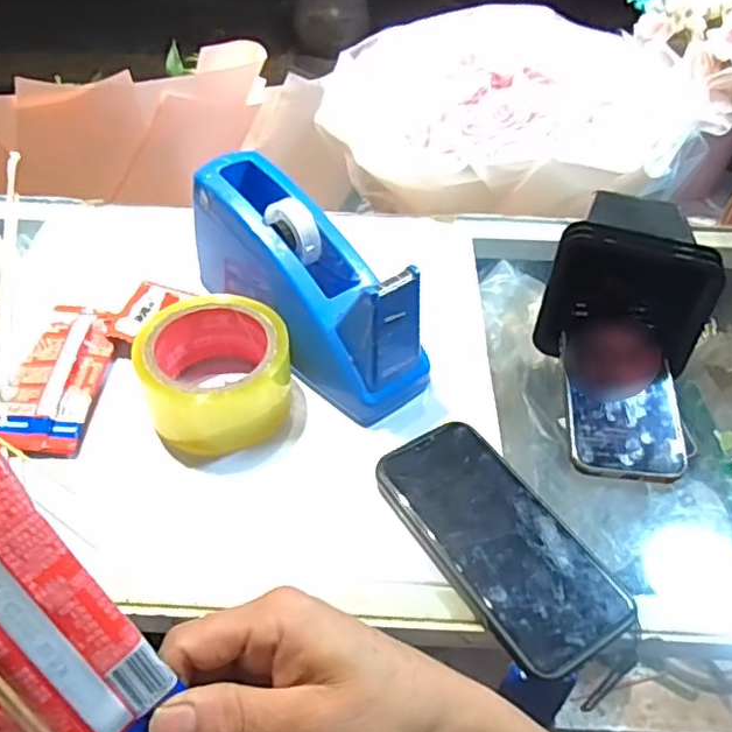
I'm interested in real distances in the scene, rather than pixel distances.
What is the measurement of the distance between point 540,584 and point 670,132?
1158mm

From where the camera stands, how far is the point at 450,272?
1.909 ft

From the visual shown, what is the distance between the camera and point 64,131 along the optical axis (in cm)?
75.7

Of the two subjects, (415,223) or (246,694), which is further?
(415,223)

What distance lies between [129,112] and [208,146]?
0.14 m

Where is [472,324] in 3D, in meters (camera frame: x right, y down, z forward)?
(0.086, -0.033, 0.535)

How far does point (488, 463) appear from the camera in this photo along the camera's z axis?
0.42 metres

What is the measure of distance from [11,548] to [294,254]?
11.54 inches

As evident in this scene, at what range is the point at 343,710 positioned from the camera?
0.23 meters

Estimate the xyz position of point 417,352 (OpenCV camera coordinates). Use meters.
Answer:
(0.036, -0.009, 0.462)

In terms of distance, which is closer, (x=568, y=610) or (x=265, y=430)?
(x=568, y=610)

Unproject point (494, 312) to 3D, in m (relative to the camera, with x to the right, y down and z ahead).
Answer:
(0.112, -0.046, 0.579)

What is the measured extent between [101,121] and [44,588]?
0.71 meters

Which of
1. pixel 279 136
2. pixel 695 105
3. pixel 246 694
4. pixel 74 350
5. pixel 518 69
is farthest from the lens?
pixel 695 105

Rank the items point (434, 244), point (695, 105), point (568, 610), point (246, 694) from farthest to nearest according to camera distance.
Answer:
point (695, 105), point (434, 244), point (568, 610), point (246, 694)

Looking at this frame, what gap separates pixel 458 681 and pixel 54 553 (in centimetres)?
15.8

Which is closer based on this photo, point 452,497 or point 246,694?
point 246,694

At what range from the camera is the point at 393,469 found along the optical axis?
414mm

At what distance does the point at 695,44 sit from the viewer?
1236 millimetres

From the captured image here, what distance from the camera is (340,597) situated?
379 mm

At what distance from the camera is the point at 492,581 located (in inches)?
14.41

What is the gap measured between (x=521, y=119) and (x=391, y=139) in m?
0.16

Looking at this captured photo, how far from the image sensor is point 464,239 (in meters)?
0.61
